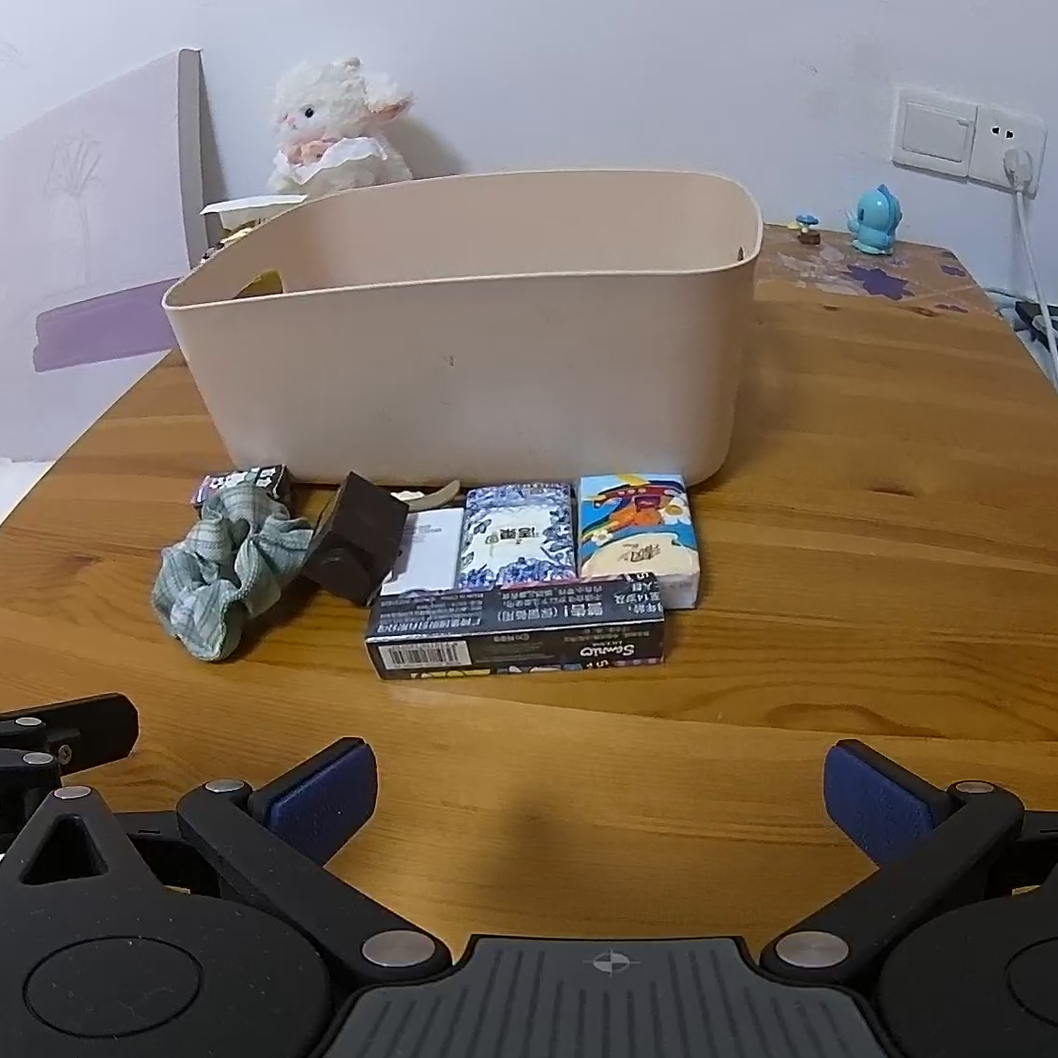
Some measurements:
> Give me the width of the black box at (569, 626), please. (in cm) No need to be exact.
Around 3 centimeters across.
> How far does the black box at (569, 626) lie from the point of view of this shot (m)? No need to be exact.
Roughly 0.25 meters from the viewpoint.
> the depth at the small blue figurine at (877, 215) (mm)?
Roughly 580 millimeters.
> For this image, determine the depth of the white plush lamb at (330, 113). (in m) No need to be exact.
0.53 meters from the camera.
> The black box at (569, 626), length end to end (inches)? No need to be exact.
4 inches or so.
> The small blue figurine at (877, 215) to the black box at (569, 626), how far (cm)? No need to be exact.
Straight line: 57 centimeters.
